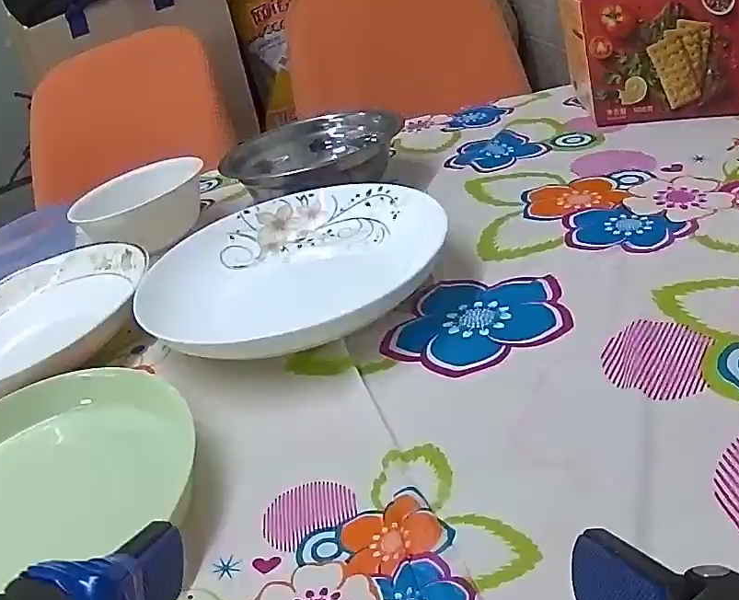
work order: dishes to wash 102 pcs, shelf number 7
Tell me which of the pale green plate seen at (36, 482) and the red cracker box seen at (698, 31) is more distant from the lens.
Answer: the red cracker box
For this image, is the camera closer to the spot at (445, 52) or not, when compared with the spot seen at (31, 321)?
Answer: no
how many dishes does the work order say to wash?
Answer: the work order says to wash 102 pcs.
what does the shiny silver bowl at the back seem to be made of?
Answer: metal, probably stainless steel
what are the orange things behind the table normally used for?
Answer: they're chairs, so they're for sitting on.
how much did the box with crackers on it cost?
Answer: can't tell from the photo
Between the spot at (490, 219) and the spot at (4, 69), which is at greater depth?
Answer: the spot at (4, 69)
